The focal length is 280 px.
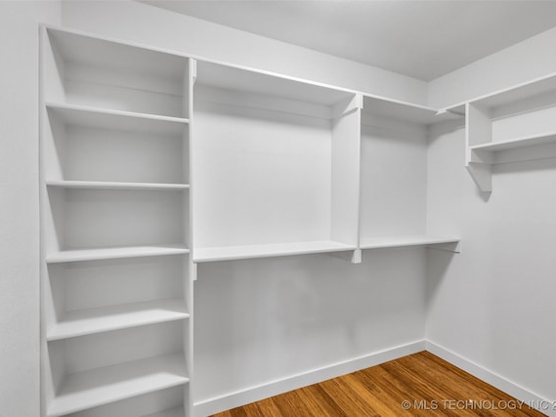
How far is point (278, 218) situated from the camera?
195 centimetres

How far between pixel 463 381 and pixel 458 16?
2515mm

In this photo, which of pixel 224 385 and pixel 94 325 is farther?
pixel 224 385

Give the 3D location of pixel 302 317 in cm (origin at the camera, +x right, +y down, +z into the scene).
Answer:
(18, 80, 204)

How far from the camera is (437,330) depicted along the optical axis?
2505 millimetres

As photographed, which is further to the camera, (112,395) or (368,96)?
(368,96)

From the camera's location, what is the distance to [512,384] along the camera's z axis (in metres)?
2.01

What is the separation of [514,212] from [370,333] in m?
1.38

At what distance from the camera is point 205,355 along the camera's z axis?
5.70 feet

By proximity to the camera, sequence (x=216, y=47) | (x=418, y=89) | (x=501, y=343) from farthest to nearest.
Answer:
(x=418, y=89) → (x=501, y=343) → (x=216, y=47)

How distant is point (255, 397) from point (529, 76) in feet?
9.38

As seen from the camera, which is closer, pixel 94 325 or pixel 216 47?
pixel 94 325

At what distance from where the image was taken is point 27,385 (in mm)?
1023

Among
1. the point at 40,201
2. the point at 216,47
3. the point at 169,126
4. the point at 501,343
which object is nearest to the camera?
the point at 40,201

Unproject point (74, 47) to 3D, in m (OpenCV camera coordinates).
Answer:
(-0.95, -0.75, 1.26)

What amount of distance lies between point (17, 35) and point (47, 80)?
224mm

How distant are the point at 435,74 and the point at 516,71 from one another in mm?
573

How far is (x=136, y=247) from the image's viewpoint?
1467 mm

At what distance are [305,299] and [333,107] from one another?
1432 millimetres

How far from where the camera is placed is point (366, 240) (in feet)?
7.13

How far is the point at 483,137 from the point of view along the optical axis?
2090 millimetres

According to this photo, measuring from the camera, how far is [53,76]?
1.22 meters

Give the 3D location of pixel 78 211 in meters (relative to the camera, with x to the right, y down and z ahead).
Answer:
(-1.04, 0.02, 1.41)
